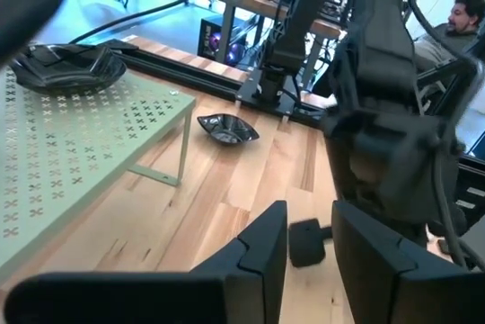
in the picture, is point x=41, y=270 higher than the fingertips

no

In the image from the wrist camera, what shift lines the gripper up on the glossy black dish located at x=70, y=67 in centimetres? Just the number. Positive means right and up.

-20.6, +4.9

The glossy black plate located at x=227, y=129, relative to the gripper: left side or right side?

left

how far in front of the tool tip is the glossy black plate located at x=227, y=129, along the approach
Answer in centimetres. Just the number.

40.9

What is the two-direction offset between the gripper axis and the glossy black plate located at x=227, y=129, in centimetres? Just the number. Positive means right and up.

-11.3, -6.1

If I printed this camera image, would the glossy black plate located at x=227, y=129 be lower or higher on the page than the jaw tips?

higher

